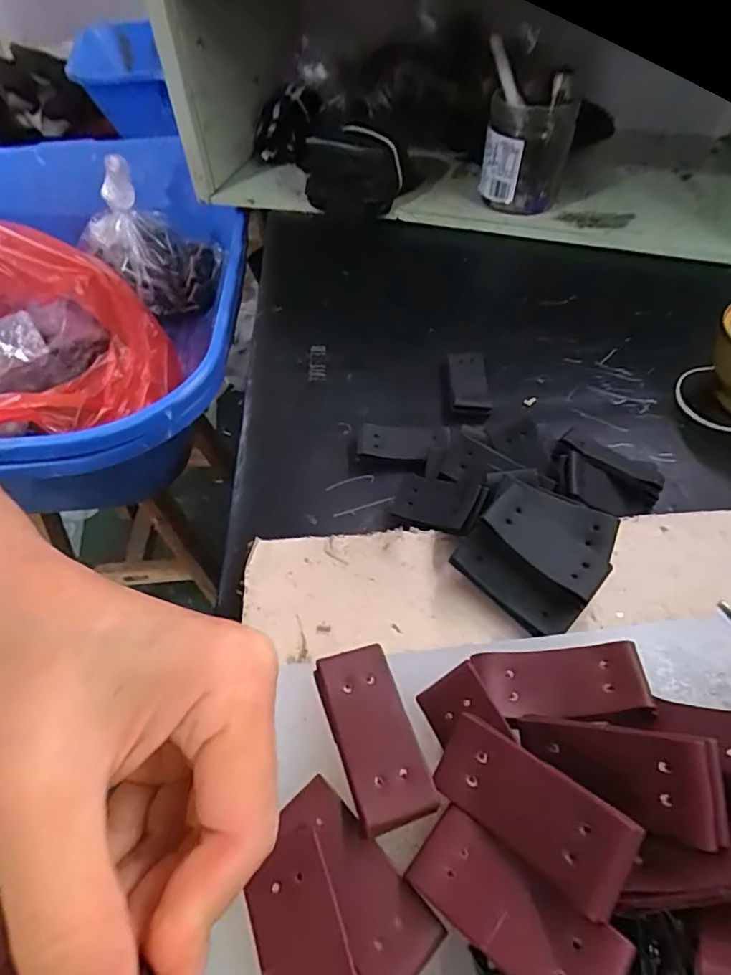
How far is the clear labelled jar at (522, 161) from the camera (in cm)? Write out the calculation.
Endpoints: (535, 105), (519, 215)
True size ≈ 10.9 cm
Size in pixels = √((535 − 519)² + (215 − 105)²) = 111 px
Focal length ≈ 550 px
Depth = focal length × true size ÷ size in pixels = 550 × 10.9 ÷ 111 = 54.0 cm
